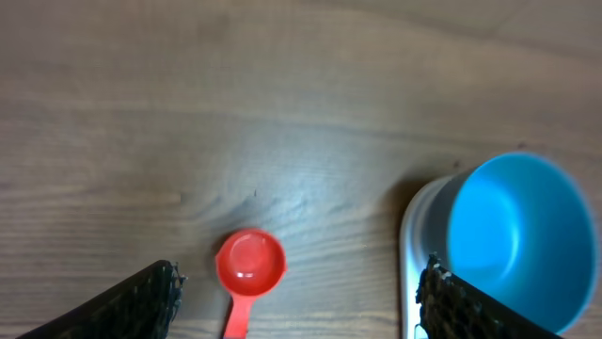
Query: How far is the blue bowl at [523, 240] in front of your fingers, counting only the gripper's forward direction? Spell it out.
Result: Eight inches
Query: How far forward is the red scoop at [251, 258], measured from the fingertips along where the gripper points? Spell it out.
Result: Six inches
Query: Which way is the red scoop at [251, 258] from the fingertips, left or right, and how far? Spell it out.
Result: Left by two inches
Query: The blue bowl at [523, 240] is on the left or the right of the end effector?
Result: Right
